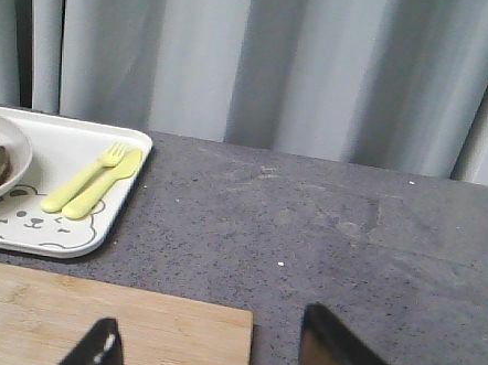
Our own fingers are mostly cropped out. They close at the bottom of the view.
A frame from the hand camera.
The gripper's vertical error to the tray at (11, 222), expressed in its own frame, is 120 millimetres down.
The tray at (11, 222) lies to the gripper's left.
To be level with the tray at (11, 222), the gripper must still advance 361 millimetres.
